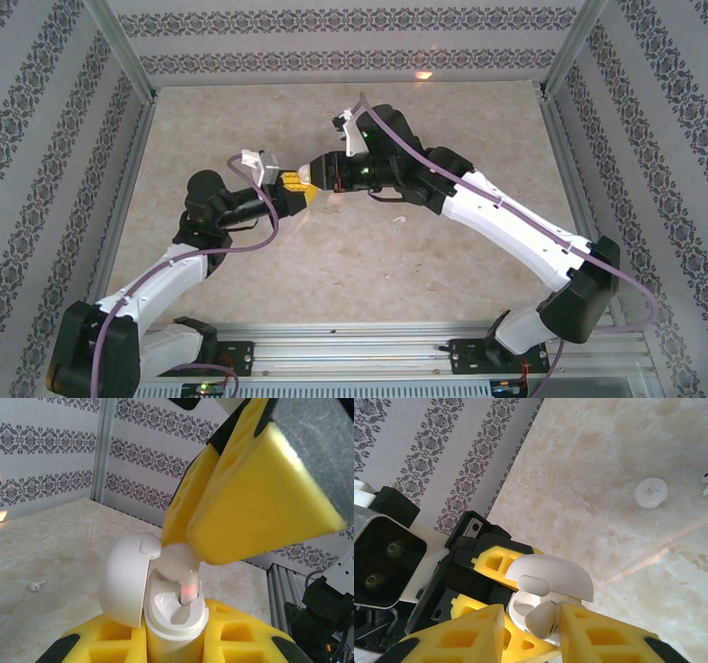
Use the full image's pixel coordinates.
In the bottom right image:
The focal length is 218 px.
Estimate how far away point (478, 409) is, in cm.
58.3
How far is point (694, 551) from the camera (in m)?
0.297
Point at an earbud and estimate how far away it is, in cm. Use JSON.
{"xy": [542, 618], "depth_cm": 8.9}
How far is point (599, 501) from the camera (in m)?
0.415
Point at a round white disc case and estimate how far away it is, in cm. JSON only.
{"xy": [651, 492], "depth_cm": 33.6}
